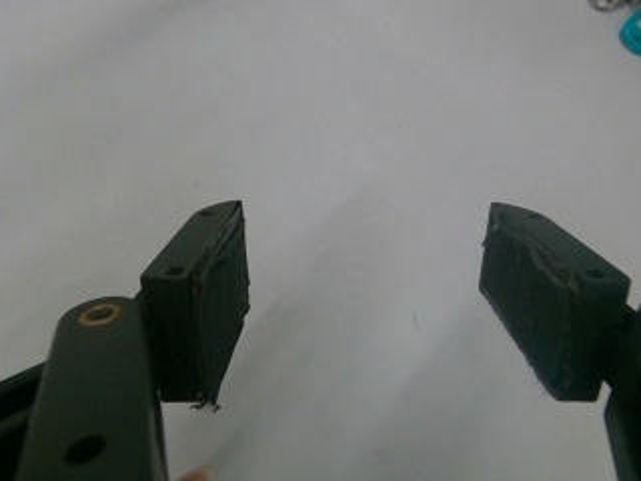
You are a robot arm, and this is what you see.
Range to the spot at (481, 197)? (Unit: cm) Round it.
Roughly 17 cm from the viewpoint.

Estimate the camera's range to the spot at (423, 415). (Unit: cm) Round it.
I'd estimate 14 cm.

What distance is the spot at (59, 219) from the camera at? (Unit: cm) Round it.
Roughly 15 cm.

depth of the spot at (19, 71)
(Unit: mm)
Looks like 172 mm.

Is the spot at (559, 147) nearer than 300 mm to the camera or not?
Yes.

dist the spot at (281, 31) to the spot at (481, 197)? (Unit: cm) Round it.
About 11 cm, straight-line.

